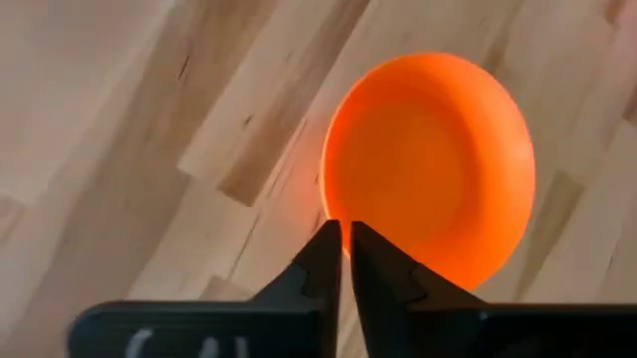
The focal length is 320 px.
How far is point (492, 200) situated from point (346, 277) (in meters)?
0.10

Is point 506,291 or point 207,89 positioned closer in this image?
point 207,89

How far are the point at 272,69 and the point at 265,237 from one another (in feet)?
0.32

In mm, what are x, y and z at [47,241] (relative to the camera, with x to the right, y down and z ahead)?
(-131, 28, 153)

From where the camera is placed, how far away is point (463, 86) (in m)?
0.18

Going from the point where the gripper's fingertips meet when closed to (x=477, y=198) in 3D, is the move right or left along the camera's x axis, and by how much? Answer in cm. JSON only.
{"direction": "right", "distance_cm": 8.6}

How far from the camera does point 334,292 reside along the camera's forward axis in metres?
0.06

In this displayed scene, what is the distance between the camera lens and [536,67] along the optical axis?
0.25 metres

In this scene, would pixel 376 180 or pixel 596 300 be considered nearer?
pixel 376 180

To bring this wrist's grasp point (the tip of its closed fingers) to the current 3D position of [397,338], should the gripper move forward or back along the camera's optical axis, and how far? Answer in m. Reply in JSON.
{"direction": "back", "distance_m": 0.047}

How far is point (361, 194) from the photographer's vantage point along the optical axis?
0.638 feet

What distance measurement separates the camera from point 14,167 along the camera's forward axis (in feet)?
0.49

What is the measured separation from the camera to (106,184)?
0.16 metres

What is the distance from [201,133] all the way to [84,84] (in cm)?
6.0

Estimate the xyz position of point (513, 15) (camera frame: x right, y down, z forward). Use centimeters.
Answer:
(14.7, -12.8, 24.4)

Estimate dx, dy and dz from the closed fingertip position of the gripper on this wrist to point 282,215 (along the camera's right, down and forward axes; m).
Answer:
(-0.033, 0.000, 0.077)

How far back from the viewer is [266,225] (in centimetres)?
18.4

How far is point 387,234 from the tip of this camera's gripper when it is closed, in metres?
0.09

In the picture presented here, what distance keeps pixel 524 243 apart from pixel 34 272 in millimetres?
301

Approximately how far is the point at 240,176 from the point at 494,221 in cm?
14.9

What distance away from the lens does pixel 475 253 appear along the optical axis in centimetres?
18.6

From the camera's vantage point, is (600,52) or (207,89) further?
(600,52)

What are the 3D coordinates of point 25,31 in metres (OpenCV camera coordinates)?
(-0.141, -0.072, 0.153)

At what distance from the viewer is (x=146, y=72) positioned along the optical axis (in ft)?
0.55
